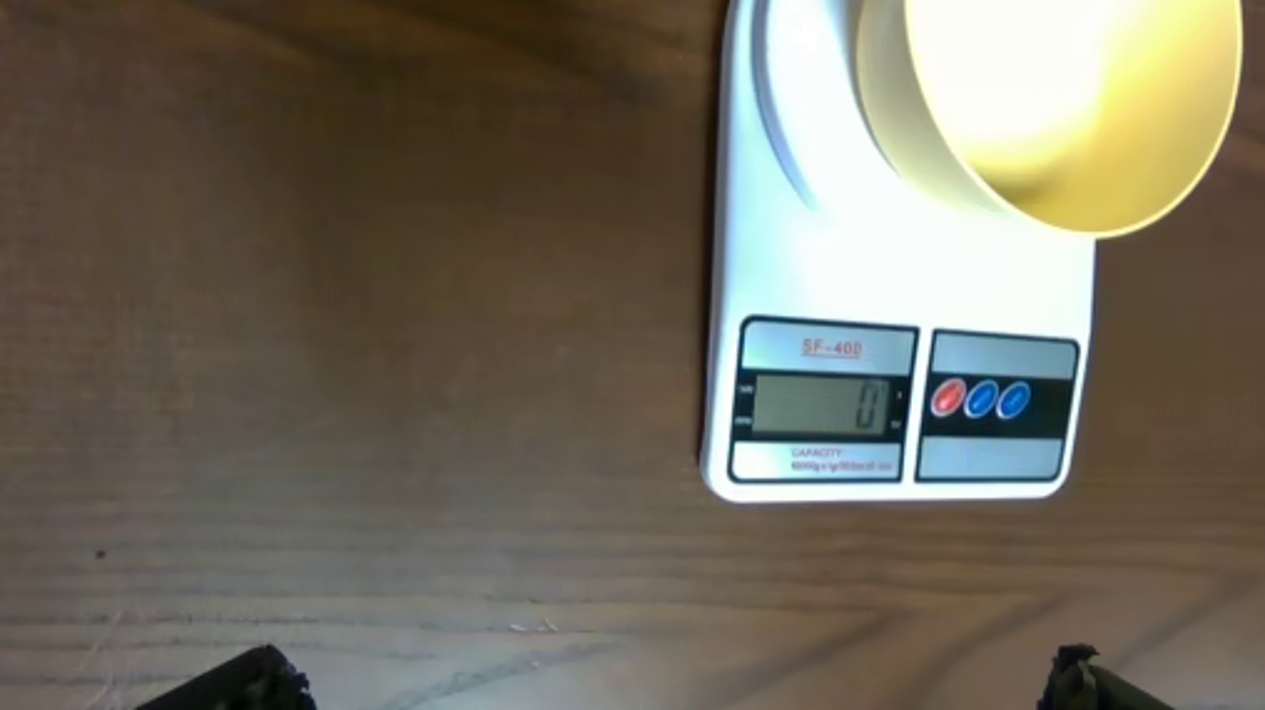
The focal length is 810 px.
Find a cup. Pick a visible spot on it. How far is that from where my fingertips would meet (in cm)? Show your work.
Where the fingertips would meet: pixel (676, 708), depth ≈ 9.5 cm
Cup: pixel (1052, 80), depth ≈ 27.1 cm
Ahead = object depth − fingertip depth = 27.1 − 9.5 = 17.6 cm
Right of the fingertips ≈ 12.5 cm
Down from the fingertips ≈ -14.9 cm
Distance = √(ahead² + right² + down²) = √(17.6² + 12.5² + (-14.9)²) = 26.2 cm
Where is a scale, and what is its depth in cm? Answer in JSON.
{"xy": [902, 305], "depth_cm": 27.8}
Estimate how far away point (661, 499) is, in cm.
27.6
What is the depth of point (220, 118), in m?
0.227
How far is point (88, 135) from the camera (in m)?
0.216
